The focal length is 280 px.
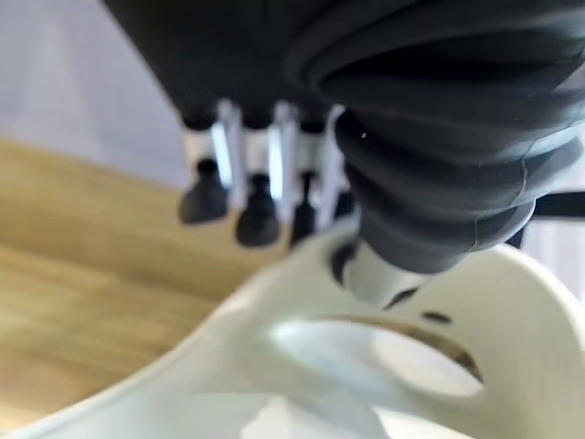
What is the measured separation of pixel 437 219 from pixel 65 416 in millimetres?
194

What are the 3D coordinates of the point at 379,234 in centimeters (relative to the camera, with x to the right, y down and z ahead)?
(2.4, 0.0, 8.5)

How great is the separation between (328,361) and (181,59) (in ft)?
0.556

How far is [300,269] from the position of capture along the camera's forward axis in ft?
0.527

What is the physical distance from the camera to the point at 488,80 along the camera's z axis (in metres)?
0.052

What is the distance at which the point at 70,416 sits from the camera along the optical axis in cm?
14.3

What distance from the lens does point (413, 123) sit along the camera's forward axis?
0.061m

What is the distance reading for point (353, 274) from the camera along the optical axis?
10.6 cm

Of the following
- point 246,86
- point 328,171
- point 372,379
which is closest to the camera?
point 246,86

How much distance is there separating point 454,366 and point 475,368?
0.013 m

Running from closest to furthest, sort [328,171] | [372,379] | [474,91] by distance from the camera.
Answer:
[474,91] → [328,171] → [372,379]

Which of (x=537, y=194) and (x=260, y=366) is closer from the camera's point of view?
(x=537, y=194)

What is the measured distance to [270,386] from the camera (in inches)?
6.03

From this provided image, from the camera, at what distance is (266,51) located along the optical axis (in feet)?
0.233

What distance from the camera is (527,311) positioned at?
15.1cm

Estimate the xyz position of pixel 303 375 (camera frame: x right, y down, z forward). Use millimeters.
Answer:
(2, 80, 164)

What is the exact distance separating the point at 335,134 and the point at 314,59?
0.061 feet

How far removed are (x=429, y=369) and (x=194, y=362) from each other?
6.10 inches

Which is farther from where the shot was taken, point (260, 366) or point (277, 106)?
point (260, 366)

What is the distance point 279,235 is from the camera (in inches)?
6.41

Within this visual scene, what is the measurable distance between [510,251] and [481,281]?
1.20 inches

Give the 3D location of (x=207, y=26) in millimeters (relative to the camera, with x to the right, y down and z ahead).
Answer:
(-22, -49, 68)

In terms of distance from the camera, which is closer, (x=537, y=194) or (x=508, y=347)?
(x=537, y=194)
